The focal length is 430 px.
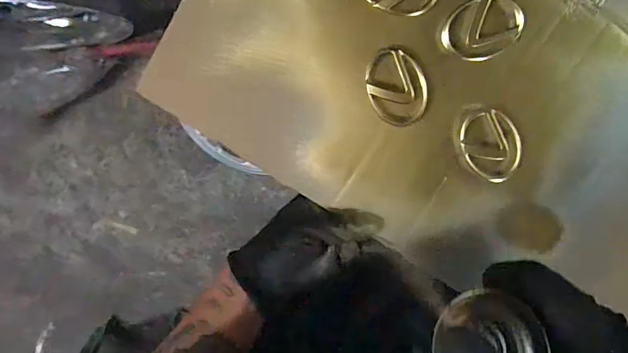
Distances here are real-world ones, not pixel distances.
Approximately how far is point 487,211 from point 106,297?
1473mm

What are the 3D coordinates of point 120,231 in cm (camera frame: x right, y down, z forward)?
(-58.7, 16.8, 147.7)

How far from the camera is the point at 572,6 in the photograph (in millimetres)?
305

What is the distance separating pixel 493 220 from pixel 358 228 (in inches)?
4.68

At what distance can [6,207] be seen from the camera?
1474 mm

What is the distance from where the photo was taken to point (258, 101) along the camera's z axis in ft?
1.242

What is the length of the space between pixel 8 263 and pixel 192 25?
157.1cm

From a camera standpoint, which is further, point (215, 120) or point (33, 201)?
point (33, 201)

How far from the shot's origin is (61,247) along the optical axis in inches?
61.71

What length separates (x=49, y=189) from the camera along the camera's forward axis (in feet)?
4.829

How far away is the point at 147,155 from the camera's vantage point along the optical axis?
1438 mm

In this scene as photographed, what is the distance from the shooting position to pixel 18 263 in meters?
1.592

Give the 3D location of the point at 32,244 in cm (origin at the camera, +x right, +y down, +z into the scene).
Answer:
(-87.5, 21.2, 155.6)

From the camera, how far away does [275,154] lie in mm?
385

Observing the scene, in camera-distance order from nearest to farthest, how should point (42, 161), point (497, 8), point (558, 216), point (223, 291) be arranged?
1. point (497, 8)
2. point (558, 216)
3. point (223, 291)
4. point (42, 161)

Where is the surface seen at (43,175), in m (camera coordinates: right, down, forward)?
(-0.785, -0.008, 1.439)

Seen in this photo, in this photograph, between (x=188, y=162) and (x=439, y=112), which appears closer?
(x=439, y=112)

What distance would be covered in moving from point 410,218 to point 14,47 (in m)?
1.137

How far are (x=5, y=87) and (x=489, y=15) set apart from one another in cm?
126.2

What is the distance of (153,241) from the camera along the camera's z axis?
1480 mm

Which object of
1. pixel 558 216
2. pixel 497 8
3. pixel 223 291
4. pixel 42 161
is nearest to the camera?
pixel 497 8

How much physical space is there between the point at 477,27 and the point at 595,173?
0.160 m

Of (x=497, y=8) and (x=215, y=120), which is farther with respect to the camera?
(x=215, y=120)
